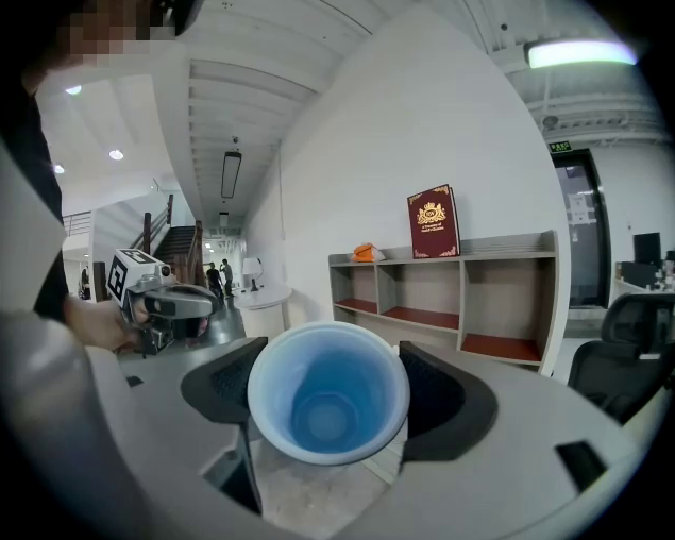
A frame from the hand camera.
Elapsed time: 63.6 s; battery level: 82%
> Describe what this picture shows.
A gripper holds an open, light blue cup in a white-walled indoor space, with a low shelf unit behind it, a person's hand on a device at the left and an office chair at the right.
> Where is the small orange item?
On top of the shelf unit
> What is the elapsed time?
The elapsed time is 63.6 s.
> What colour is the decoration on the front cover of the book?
Gold
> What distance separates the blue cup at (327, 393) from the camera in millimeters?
Around 100 millimeters.
